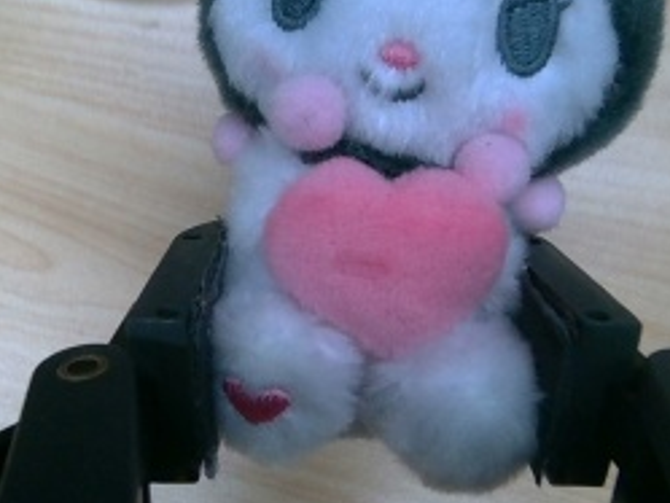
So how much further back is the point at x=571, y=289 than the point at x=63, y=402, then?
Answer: 20 mm
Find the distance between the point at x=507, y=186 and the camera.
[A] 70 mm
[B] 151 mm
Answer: A
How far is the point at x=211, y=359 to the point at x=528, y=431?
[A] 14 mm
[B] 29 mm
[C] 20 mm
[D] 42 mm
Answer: D
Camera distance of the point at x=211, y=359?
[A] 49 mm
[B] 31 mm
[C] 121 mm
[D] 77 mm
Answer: D
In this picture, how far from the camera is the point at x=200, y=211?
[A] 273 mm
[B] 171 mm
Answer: B
